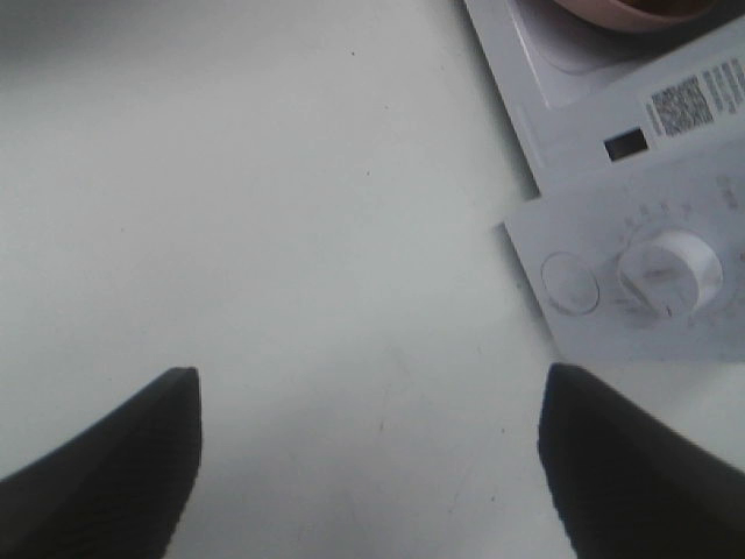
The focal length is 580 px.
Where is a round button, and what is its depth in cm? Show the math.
Pixel: (570, 283)
Edge pixels: (558, 252), (582, 315)
Apparent size = √((582 − 558)² + (315 − 252)²) = 67 px
Real size ≈ 3.6 cm
Distance from the camera = focal length × real size / apparent size = 580 × 3.6 / 67 = 31.2 cm
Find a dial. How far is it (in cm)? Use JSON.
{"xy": [669, 271], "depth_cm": 24.0}
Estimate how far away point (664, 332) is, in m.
0.274
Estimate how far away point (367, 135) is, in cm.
32.5
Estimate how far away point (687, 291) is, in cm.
23.8
